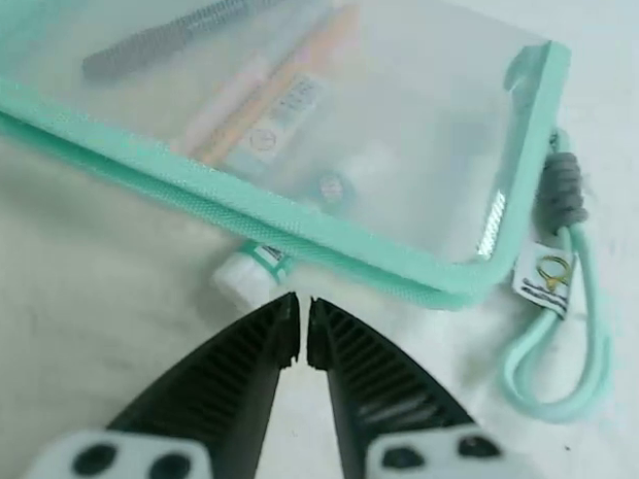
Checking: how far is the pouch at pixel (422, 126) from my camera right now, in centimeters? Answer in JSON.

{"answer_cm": 22.0}

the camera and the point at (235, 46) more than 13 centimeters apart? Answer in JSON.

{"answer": true}

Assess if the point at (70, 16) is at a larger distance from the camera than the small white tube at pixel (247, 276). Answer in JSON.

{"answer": true}

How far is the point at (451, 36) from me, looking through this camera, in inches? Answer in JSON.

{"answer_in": 9.7}

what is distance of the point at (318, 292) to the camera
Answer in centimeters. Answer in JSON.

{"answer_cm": 18.1}

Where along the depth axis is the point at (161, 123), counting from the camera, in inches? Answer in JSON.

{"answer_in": 7.7}

